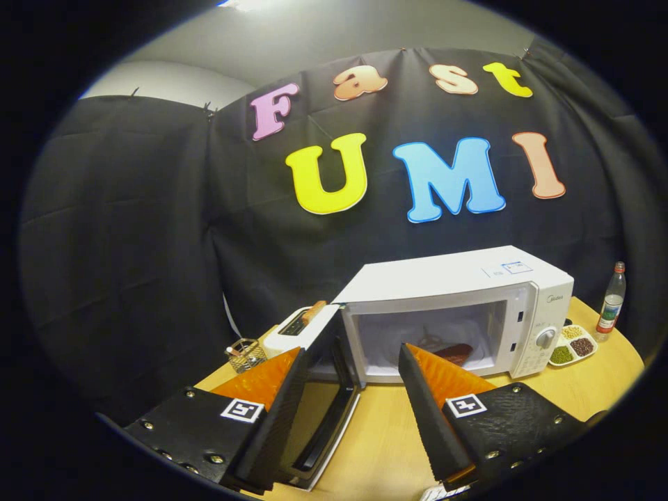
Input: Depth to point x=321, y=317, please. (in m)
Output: 0.313 m.
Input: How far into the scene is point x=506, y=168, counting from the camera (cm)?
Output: 54.8 cm.
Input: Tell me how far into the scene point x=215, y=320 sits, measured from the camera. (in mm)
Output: 872 mm.
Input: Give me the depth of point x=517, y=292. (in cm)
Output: 24.0 cm.
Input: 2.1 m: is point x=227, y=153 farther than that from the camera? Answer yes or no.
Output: No.
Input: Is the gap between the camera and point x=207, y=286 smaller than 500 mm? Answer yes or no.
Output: No.
